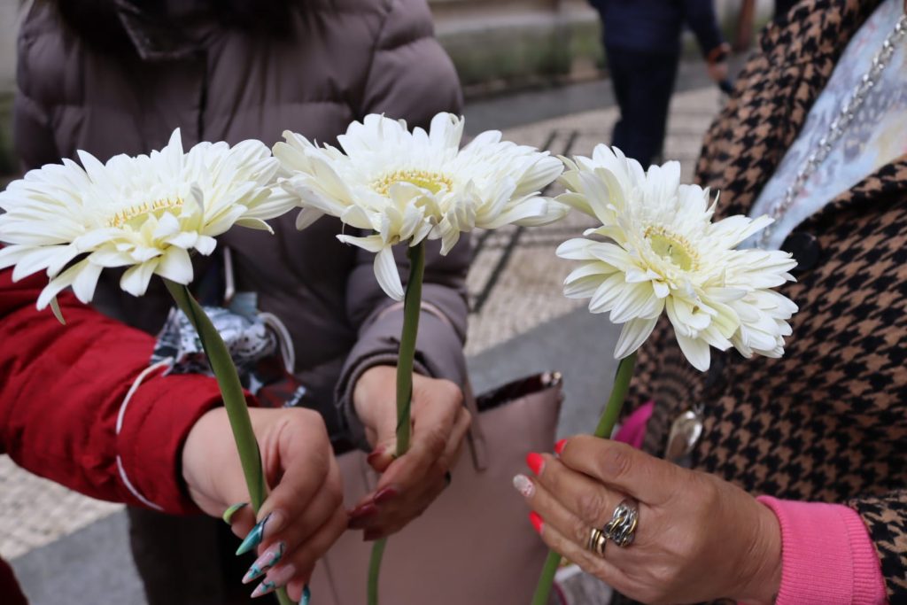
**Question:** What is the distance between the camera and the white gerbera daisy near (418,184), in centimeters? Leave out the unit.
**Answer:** 37.1

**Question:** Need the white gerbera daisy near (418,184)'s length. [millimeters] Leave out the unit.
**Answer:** 110

